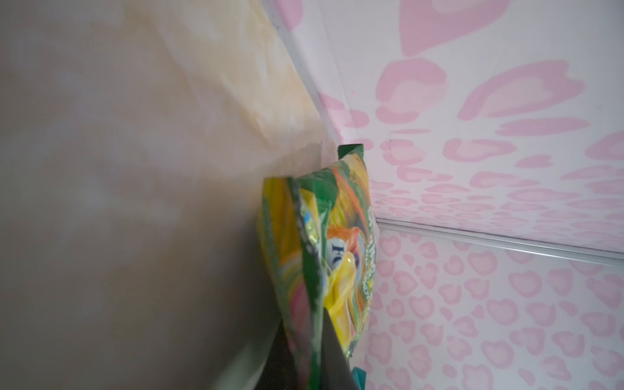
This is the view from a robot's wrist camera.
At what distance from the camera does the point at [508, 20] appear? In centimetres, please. Somewhere near 10.8 cm.
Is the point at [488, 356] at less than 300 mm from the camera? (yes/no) no
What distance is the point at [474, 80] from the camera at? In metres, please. Close to 0.146 m.
